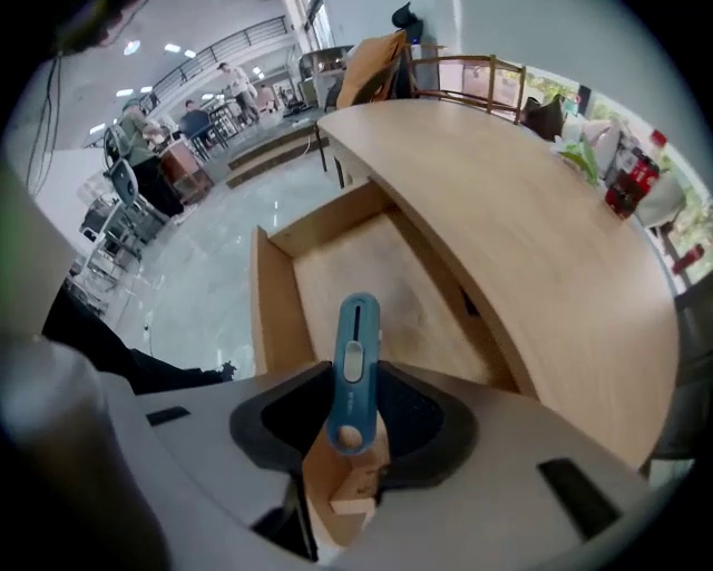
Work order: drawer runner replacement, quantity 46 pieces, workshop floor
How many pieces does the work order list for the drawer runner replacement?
46 pieces
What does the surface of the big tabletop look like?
Smooth, pale wood grain
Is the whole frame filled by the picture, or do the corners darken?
The corners fade to black, leaving a rounded fisheye view.
What's the depth of point x=397, y=339 in this frame? Reply in plain English.
I'd say 19.2 cm.
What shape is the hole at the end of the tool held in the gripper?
Round
distance camera point x=330, y=245
Reply in plain English.
Looks like 28.7 cm.
